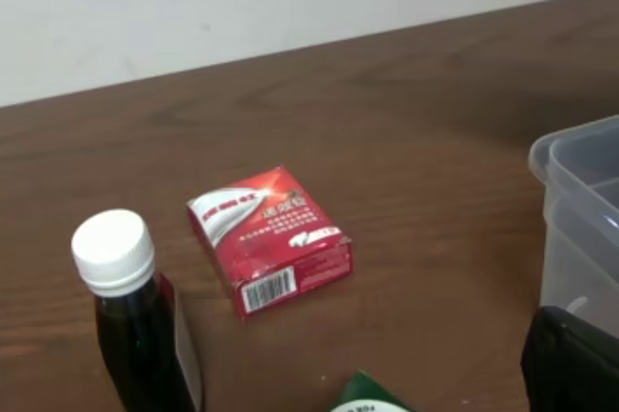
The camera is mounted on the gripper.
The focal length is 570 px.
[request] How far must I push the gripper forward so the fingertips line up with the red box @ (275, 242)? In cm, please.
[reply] ~18.8 cm
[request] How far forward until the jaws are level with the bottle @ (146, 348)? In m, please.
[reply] ~0.099 m
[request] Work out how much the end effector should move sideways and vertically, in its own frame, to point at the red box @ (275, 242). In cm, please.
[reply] 1.9 cm to the right, then 11.8 cm down
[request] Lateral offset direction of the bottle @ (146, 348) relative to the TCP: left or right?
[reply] Left
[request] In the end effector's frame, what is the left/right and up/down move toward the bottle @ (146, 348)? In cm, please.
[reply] 3.9 cm to the left, then 10.6 cm down
